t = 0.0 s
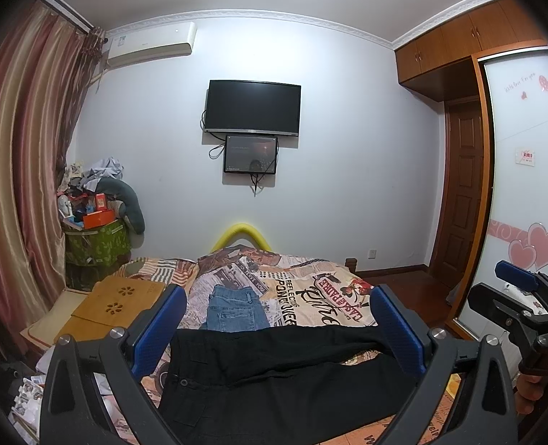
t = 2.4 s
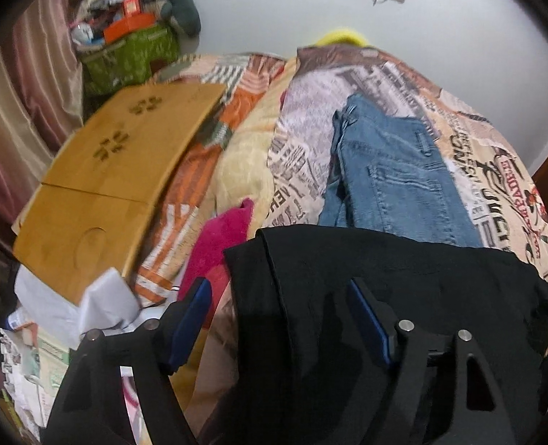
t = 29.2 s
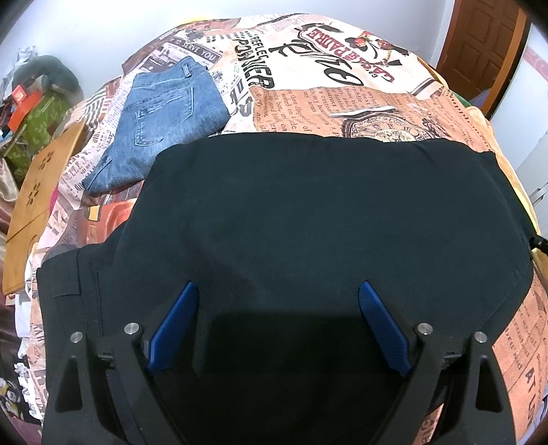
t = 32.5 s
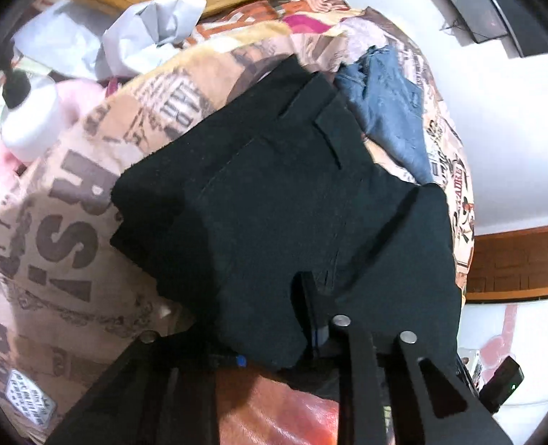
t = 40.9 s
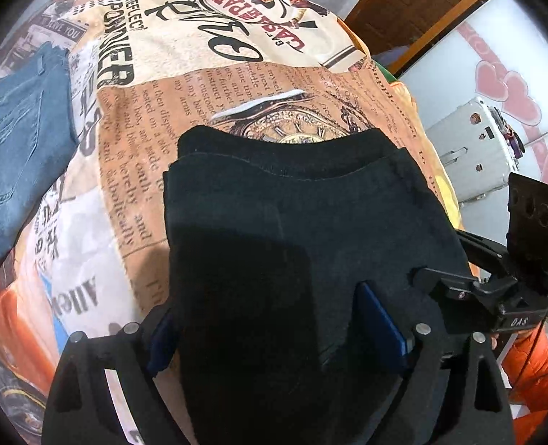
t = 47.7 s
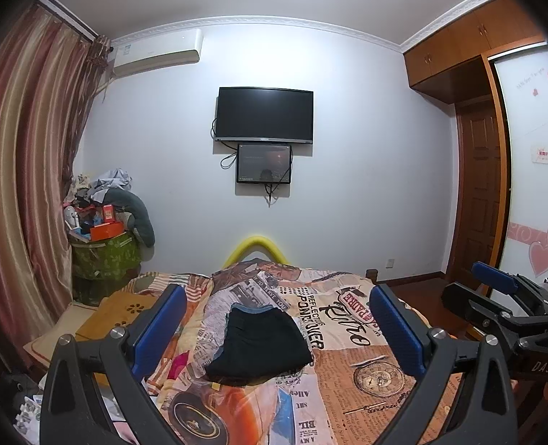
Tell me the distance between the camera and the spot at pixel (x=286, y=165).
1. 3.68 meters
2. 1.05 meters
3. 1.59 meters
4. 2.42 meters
3
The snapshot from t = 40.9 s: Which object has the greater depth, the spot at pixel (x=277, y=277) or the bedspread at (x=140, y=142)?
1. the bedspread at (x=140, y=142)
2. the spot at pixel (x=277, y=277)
1
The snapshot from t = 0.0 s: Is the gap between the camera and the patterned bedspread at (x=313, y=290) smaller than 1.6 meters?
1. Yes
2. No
1
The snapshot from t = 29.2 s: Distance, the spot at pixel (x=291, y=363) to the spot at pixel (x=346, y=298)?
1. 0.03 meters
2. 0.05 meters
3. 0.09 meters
2
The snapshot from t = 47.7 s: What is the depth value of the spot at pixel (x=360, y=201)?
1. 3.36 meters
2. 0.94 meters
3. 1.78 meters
3
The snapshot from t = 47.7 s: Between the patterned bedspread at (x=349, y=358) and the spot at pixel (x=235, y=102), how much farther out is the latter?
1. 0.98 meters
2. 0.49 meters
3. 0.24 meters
1
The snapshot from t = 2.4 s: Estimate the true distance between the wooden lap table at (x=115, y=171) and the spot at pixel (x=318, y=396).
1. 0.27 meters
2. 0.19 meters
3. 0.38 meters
3
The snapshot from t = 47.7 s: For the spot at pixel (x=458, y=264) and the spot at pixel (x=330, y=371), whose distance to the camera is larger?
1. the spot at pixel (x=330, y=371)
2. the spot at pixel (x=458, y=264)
2
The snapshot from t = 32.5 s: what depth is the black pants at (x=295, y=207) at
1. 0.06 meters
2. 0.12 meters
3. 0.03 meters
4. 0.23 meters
2
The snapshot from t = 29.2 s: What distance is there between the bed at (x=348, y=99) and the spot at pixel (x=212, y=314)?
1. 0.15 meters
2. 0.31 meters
2
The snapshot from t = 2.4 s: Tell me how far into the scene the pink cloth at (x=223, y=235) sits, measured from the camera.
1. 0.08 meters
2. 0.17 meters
2
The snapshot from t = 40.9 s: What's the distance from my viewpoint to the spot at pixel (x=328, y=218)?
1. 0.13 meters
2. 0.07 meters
1
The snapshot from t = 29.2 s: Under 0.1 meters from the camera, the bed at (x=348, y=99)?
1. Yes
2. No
2
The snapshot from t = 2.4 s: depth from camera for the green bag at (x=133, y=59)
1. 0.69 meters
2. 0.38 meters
1
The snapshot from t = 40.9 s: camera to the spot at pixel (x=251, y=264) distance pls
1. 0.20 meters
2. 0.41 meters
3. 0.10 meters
3
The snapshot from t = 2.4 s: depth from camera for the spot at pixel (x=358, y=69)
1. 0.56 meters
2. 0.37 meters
2
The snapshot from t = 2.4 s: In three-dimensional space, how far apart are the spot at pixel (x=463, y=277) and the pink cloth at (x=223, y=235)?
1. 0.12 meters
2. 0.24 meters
2
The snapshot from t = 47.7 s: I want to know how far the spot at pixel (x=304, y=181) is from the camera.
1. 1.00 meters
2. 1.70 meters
2
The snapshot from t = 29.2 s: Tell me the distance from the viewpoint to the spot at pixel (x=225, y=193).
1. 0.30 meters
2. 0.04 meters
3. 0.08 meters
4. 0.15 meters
4
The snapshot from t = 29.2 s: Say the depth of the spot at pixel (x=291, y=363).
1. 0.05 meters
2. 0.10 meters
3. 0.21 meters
2
